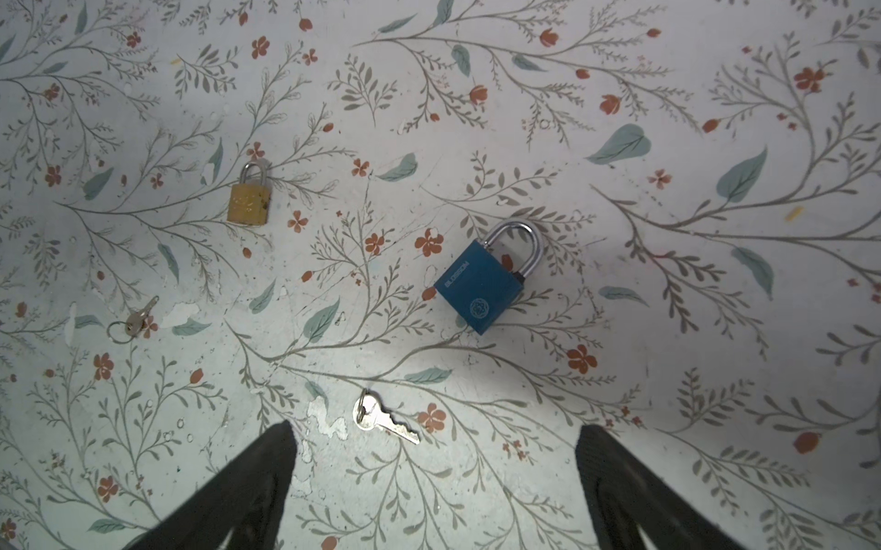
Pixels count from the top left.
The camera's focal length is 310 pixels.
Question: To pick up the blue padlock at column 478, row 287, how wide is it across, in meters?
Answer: 0.036 m

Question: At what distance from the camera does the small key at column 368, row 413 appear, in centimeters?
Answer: 18.4 cm

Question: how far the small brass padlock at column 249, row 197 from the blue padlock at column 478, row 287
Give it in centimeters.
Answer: 16.4 cm

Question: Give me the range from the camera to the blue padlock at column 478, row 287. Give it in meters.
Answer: 0.167 m

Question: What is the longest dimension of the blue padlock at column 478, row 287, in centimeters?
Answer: 6.4 cm

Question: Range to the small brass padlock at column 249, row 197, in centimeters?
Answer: 20.7 cm

